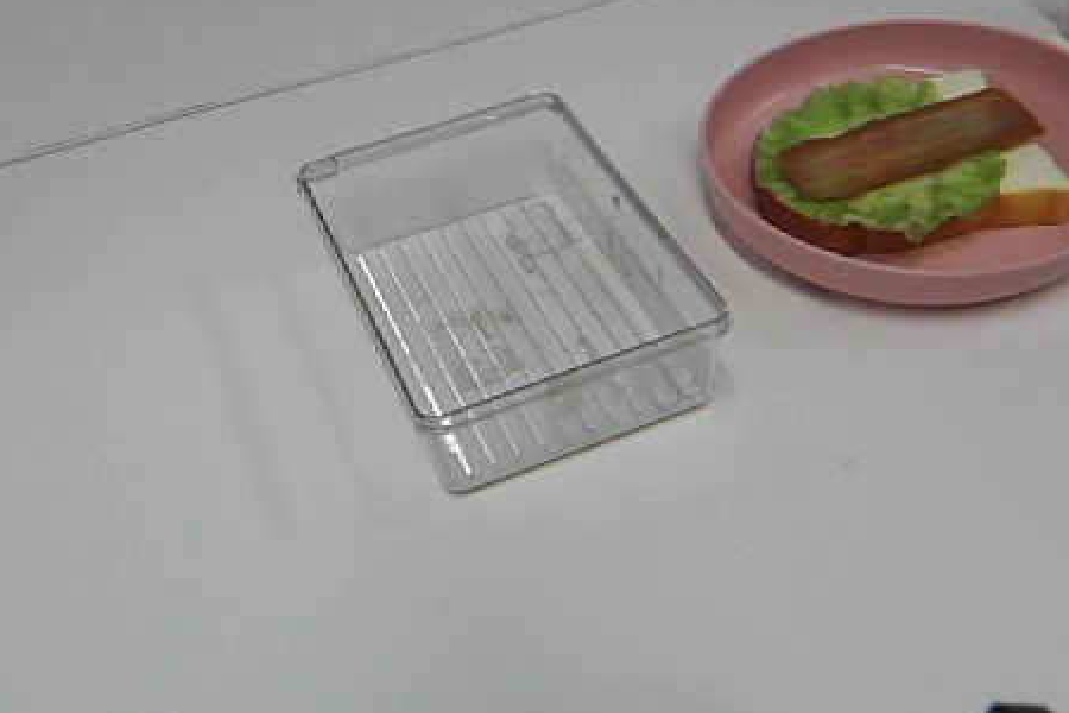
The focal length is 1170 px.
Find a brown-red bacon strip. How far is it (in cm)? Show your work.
Location: (880, 153)
Edge pixels: (790, 179), (1027, 111)
Size in pixels = √((1027 − 790)² + (179 − 111)²) = 247 px
Real size ≈ 12.3 cm
Distance from the camera = focal length × real size / size in pixels = 1170 × 12.3 / 247 = 58.3 cm
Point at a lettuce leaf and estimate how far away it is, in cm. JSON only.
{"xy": [918, 205], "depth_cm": 53.6}
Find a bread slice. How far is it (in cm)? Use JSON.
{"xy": [1039, 193], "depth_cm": 54.3}
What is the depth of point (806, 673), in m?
0.41
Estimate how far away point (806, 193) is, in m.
0.54
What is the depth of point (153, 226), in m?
0.61
